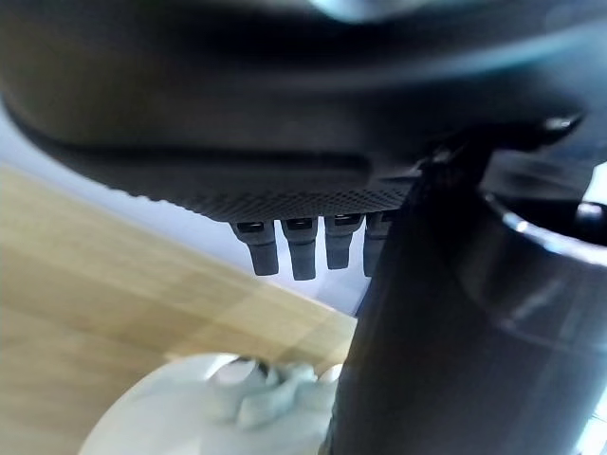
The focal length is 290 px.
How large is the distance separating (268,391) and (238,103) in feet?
0.349

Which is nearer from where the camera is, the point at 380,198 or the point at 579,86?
the point at 579,86

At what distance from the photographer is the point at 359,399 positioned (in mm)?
67

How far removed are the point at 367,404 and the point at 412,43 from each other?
69 millimetres

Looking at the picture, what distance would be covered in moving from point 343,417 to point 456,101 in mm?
74

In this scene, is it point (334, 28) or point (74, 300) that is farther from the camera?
point (74, 300)

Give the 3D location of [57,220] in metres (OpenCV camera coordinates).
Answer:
(-0.133, -0.010, 0.148)

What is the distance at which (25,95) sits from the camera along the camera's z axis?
0.045 metres

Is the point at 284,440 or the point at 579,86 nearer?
the point at 579,86

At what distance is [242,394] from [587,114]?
0.420 ft

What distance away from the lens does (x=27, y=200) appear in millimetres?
141

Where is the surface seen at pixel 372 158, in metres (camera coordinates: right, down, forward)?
(0.012, -0.017, 0.060)

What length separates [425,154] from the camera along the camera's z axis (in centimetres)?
5.9

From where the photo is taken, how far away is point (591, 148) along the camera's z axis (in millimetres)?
52

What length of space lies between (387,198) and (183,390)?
10.9cm

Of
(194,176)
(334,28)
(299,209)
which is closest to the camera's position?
(334,28)

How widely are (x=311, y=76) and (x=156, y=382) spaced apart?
131mm

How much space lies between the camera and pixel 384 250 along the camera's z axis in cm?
6.1

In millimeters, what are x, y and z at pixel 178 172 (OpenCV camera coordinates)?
(-29, -14, 61)

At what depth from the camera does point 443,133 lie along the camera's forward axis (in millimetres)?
54

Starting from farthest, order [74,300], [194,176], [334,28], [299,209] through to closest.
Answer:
[74,300] > [299,209] > [194,176] > [334,28]

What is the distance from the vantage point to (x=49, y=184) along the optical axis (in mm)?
144

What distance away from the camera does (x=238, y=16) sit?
0.038 m
